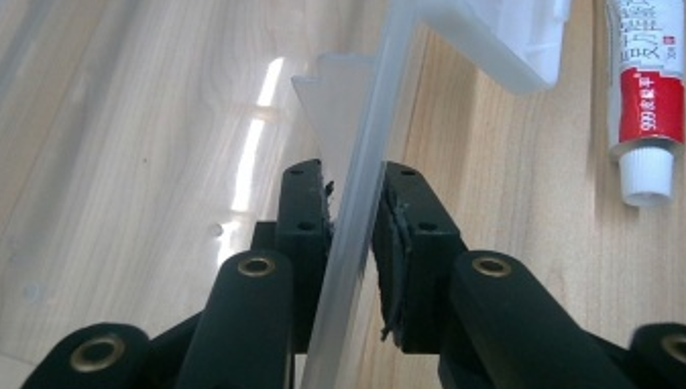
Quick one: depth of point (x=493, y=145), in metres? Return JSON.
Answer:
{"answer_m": 0.179}
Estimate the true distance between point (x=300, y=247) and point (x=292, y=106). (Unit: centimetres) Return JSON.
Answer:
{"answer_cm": 12.8}
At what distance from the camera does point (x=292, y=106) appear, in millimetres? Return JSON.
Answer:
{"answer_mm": 198}
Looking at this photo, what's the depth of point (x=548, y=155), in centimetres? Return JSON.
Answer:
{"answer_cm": 17.5}
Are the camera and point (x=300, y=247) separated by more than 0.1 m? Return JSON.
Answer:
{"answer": false}
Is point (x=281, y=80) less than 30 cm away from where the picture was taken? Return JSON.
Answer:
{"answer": true}
